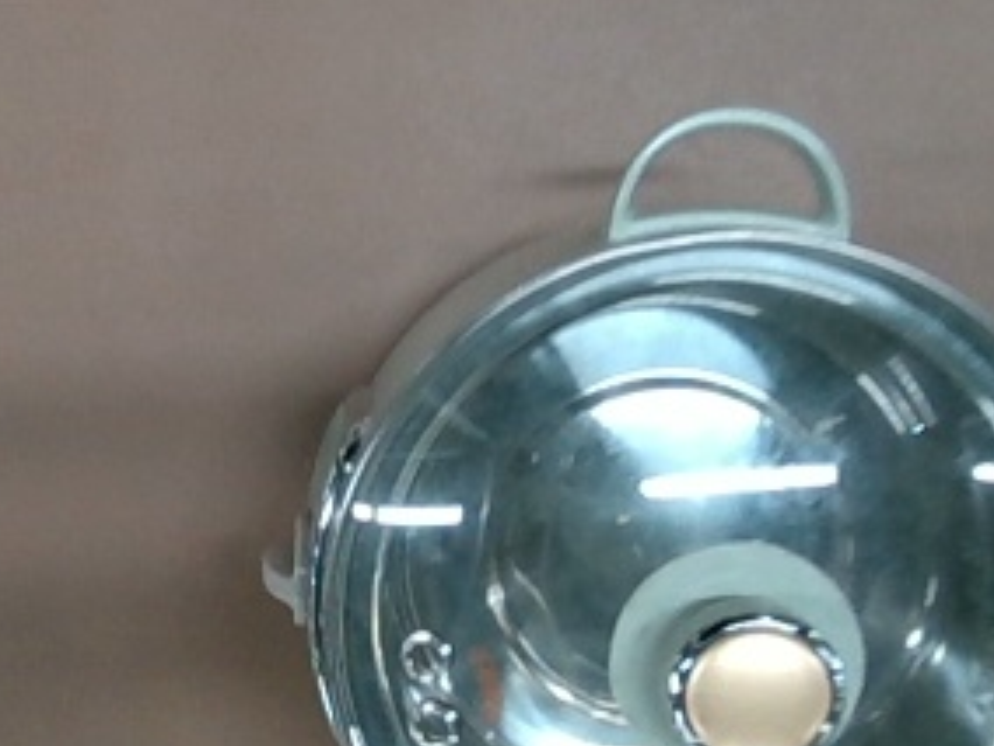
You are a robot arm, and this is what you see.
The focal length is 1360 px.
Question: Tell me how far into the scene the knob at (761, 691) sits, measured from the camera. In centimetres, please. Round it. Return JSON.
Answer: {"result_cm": 36}

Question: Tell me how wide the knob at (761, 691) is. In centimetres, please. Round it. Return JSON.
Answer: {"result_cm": 4}

